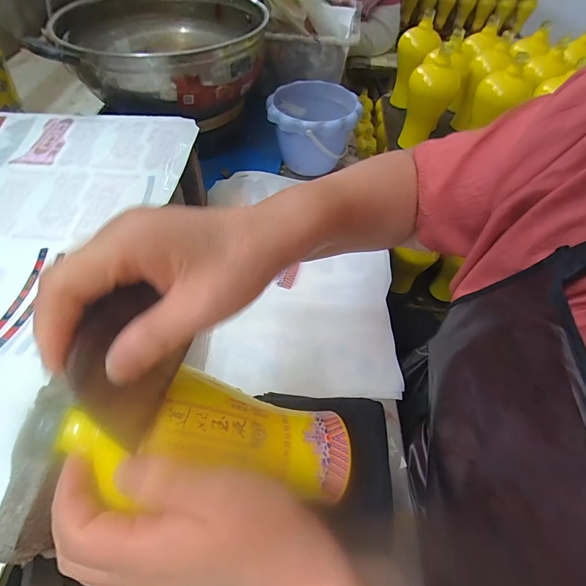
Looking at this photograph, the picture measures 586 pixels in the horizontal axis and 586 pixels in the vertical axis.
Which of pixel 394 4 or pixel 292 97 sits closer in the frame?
pixel 292 97

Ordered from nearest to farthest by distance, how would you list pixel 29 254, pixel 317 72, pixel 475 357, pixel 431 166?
1. pixel 475 357
2. pixel 431 166
3. pixel 29 254
4. pixel 317 72

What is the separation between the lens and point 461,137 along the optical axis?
27.2 cm

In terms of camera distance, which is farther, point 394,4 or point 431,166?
point 394,4

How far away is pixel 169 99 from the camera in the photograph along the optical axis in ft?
1.577

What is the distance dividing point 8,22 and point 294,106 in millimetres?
898

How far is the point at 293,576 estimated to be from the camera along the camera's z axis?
0.572 ft

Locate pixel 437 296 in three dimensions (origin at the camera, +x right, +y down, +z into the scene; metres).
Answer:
(0.366, 0.008, 0.839)

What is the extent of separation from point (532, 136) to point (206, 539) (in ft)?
0.966

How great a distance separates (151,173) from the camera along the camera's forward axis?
39.7 cm

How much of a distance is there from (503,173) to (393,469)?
0.289m

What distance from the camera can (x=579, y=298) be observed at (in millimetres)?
197

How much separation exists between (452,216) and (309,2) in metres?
0.649

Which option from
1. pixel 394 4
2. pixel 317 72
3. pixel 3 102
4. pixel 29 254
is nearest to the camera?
pixel 29 254

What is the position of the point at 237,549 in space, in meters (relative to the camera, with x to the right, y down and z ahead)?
(-0.027, 0.127, 0.164)

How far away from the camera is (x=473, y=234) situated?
0.284m

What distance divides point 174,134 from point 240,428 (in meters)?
0.390

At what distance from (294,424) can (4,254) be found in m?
0.321

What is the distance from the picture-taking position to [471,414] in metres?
0.237

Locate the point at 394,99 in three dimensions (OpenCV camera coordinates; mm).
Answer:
(306, -582, 999)

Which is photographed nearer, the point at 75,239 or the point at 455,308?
the point at 455,308

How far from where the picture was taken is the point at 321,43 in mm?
661

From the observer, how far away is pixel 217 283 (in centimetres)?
16.3
